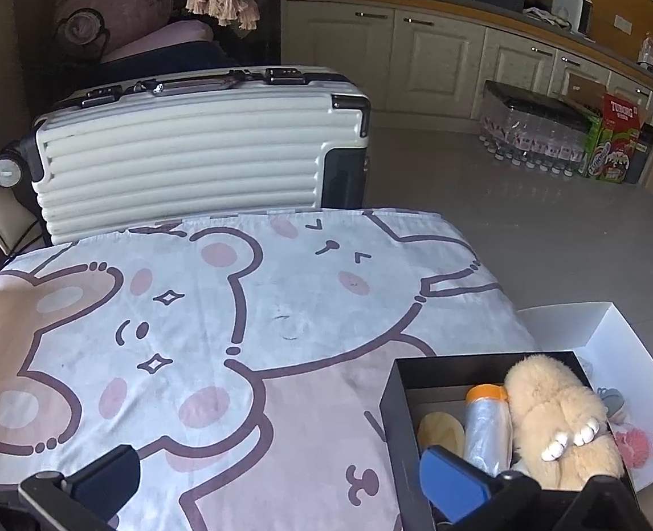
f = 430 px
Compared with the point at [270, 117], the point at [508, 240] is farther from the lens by 442 mm.
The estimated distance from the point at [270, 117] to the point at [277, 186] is 108 mm.
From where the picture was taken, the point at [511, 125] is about 1296 mm away.
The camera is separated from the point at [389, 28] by 1259 mm.
